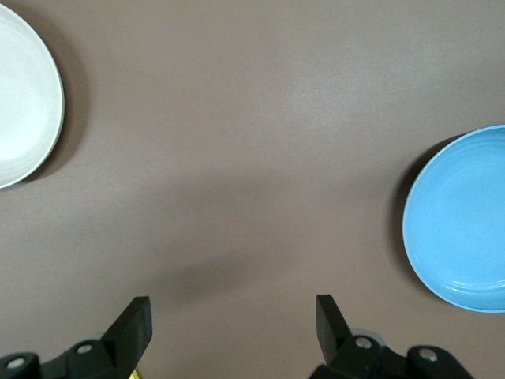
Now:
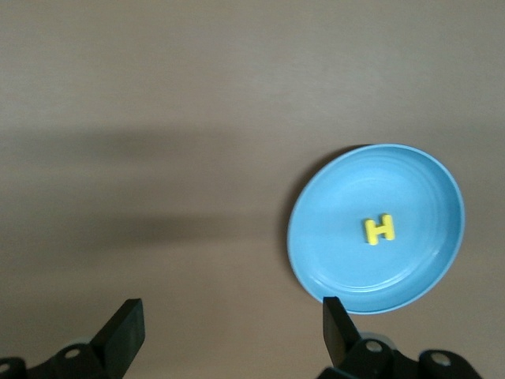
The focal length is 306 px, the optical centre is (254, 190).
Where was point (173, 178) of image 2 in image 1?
[278, 223]
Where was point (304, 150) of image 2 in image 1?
[393, 161]
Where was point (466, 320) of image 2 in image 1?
out of view
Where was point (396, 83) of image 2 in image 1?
[467, 68]
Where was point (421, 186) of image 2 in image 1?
out of view
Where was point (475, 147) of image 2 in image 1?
out of view
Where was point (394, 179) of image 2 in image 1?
[498, 161]
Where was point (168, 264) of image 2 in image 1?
[293, 304]
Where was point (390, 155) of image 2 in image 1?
[485, 139]
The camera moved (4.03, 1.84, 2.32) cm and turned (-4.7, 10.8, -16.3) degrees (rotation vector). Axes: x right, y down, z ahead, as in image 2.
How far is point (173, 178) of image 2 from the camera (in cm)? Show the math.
Same point in image 1: (278, 223)
Lens distortion: small
Corrected for the turn = (278, 223) rotated by (4.7, -10.8, 16.3) degrees = (214, 195)
Parallax in x = 214 − 173 = 41 px
Pixels from centre = 214 − 254 = -40 px
Depth = (focal length × move right − pixels from centre × move ahead) / parallax = (306 × 4.03 − (-40) × 2.32) / 41 = (1233.18 − (-92.8)) / 41 = 1325.98 / 41 = 32.3 cm
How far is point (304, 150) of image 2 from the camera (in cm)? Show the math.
Same point in image 1: (393, 161)
Lens distortion: small
Corrected for the turn = (393, 161) rotated by (4.7, -10.8, 16.3) degrees = (335, 169)
Parallax in x = 335 − 304 = 31 px
Pixels from centre = 335 − 254 = 81 px
Depth = (focal length × move right − pixels from centre × move ahead) / parallax = (306 × 4.03 − 81 × 2.32) / 31 = (1233.18 − 187.92) / 31 = 1045.26 / 31 = 33.7 cm
